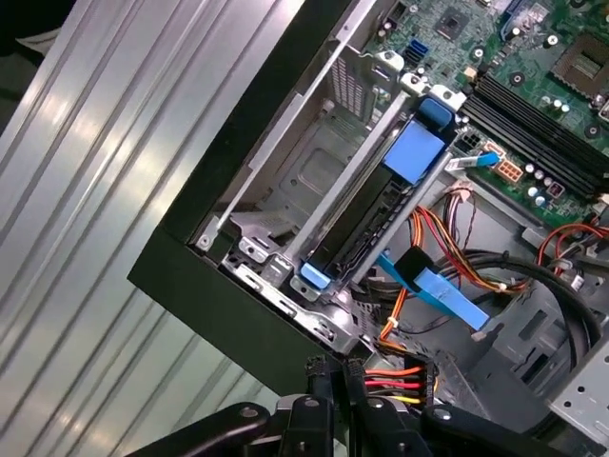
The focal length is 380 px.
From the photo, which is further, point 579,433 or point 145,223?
point 145,223

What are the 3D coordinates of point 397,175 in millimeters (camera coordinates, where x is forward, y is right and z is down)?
(199, 49, -30)

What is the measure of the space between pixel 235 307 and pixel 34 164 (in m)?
0.333

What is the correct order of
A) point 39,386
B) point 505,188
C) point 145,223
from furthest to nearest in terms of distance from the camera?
1. point 39,386
2. point 145,223
3. point 505,188

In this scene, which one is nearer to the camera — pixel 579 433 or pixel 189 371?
pixel 579 433

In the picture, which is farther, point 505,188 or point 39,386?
point 39,386

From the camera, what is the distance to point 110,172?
38.2 cm

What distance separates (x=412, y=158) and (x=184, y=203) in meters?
0.120

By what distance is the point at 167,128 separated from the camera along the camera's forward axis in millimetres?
372

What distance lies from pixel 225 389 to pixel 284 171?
0.750ft

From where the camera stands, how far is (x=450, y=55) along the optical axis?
0.318m

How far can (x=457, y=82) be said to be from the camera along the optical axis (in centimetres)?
31.9

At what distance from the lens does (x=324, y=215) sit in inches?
8.15

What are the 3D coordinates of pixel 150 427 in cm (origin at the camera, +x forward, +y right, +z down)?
(39.7, -16.3, 20.6)

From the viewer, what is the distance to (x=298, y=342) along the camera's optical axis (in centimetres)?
19.3

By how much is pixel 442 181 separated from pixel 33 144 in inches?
16.21

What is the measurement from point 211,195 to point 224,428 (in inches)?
4.71

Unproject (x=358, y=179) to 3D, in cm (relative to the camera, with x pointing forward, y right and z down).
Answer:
(20.6, 3.0, -2.9)

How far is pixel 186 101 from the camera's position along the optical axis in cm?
36.7

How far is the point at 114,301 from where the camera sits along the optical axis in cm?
39.3

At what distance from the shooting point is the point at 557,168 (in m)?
0.307

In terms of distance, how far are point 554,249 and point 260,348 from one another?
27.3 centimetres

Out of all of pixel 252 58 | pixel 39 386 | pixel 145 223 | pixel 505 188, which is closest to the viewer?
pixel 505 188
